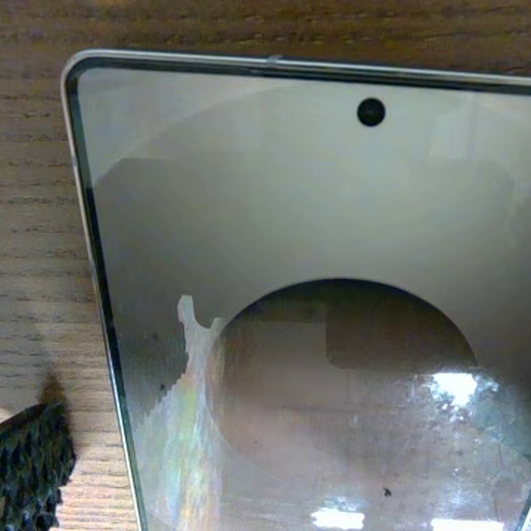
Query: Shift the hand to face the phone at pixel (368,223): how much over and up or down?
Result: right 0.3 inches / up 1.9 inches
